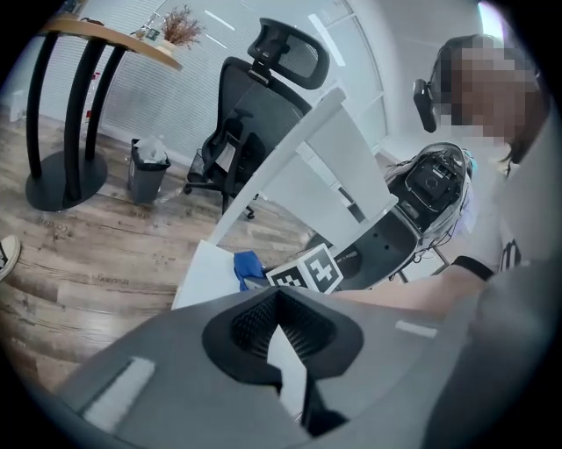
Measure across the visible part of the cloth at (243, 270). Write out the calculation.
Physical size ≈ 6.7 cm
Endpoints: (234, 273), (261, 265)
Apparent size = √((261 - 234)² + (273 - 265)²) = 28 px
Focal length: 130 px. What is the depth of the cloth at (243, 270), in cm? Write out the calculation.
Distance from the camera = focal length × physical size / apparent size = 130 × 6.7 / 28 = 31.1 cm
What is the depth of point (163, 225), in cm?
63.4
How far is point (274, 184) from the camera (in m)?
0.256
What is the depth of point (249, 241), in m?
1.093
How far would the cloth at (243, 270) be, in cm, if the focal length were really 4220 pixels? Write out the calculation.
Distance from the camera = focal length × physical size / apparent size = 4220 × 6.7 / 28 = 1009.8 cm
